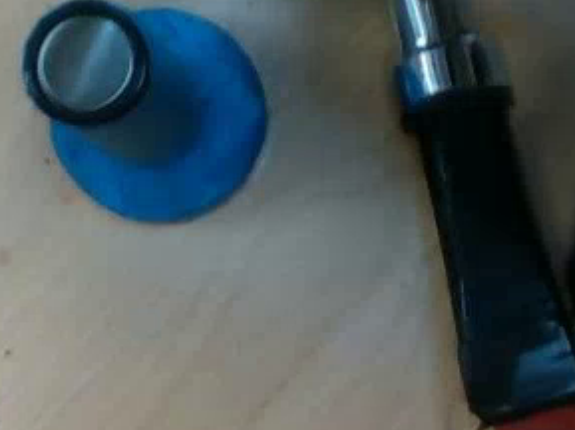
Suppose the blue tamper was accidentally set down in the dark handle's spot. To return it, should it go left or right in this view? left
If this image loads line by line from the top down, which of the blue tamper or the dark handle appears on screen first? the blue tamper
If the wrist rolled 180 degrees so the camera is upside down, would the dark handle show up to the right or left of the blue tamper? left
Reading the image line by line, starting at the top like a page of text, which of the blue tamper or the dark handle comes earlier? the blue tamper
